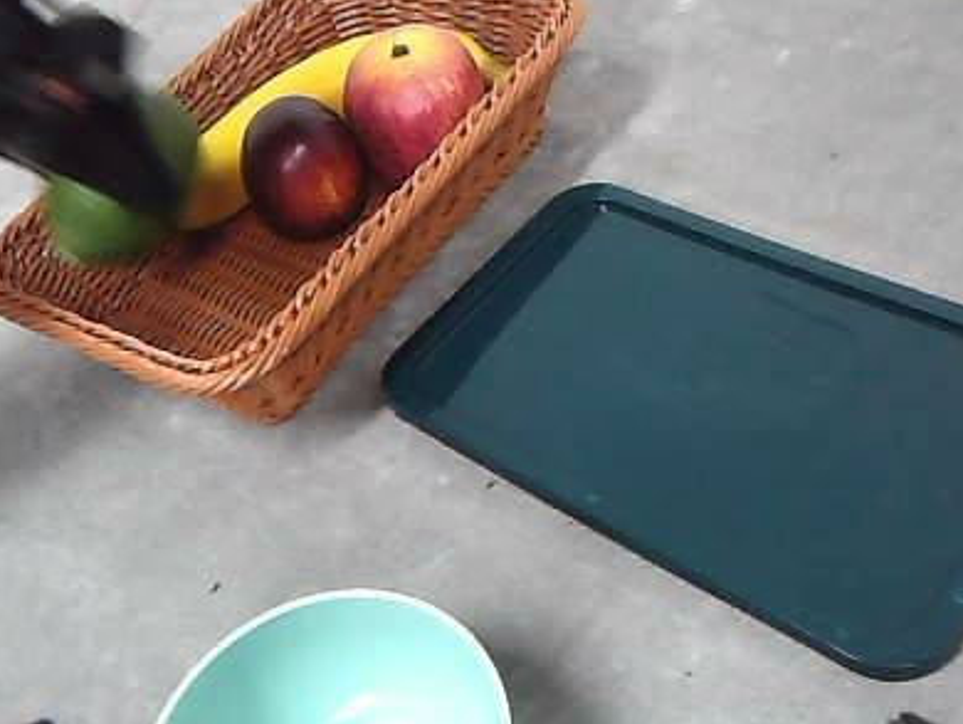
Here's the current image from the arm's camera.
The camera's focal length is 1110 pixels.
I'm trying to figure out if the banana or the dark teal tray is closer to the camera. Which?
The dark teal tray.

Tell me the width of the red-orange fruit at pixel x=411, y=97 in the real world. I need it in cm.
Just about 6.6 centimetres.

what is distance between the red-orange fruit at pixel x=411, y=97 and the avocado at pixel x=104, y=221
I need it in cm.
Roughly 15.4 centimetres.

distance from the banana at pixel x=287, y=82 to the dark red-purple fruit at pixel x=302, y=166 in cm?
I'd say 8.5 centimetres.

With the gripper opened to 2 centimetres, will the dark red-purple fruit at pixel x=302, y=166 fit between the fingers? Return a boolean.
false

